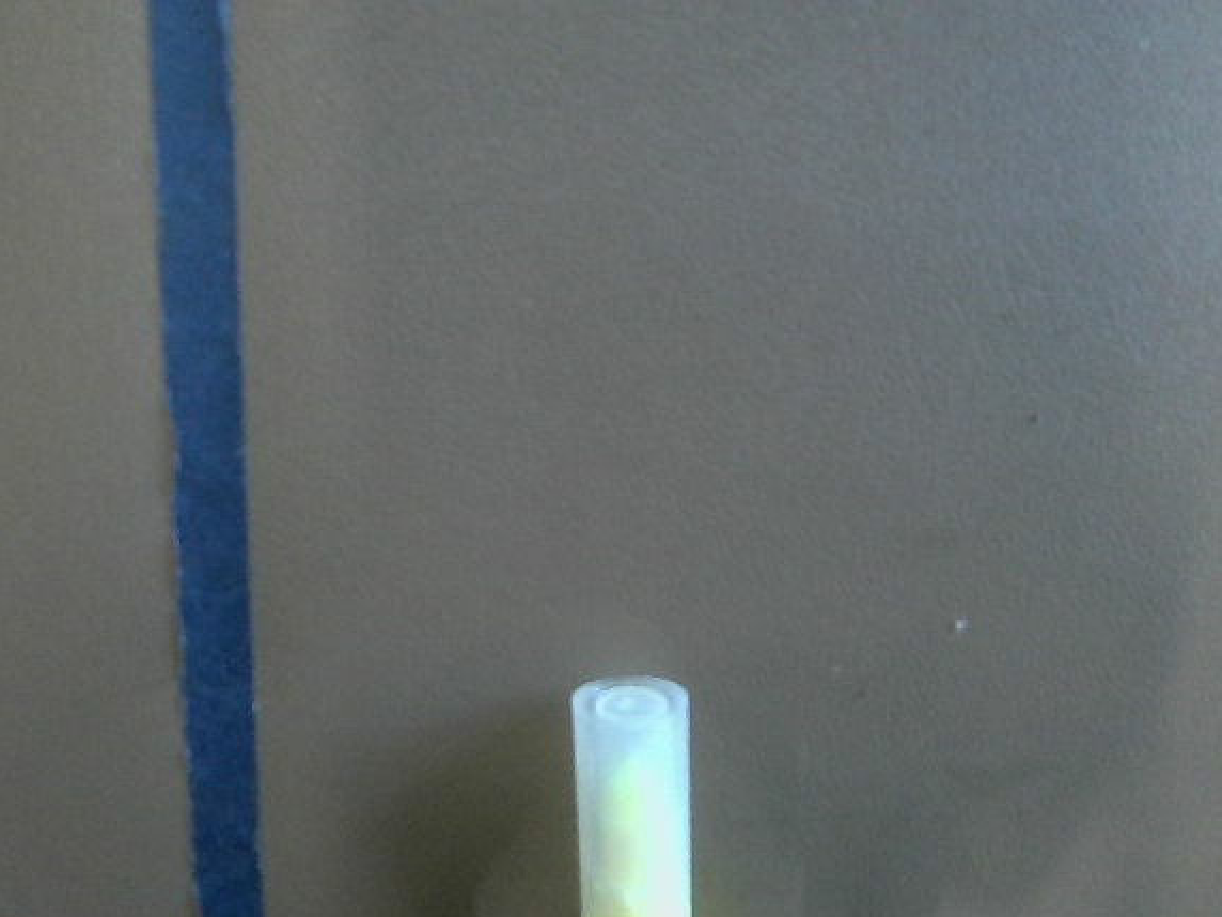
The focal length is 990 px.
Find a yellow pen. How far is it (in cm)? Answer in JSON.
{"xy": [631, 856], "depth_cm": 13.6}
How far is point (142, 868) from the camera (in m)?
0.14
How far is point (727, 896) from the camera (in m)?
0.15
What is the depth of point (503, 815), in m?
0.14
